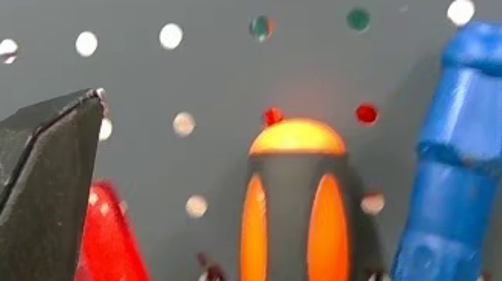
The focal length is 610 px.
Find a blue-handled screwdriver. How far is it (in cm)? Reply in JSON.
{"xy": [453, 218], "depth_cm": 14.1}
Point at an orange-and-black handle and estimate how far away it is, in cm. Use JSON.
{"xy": [289, 247], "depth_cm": 15.4}
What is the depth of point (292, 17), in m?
0.170
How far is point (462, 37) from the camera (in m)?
0.150
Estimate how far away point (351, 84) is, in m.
0.171
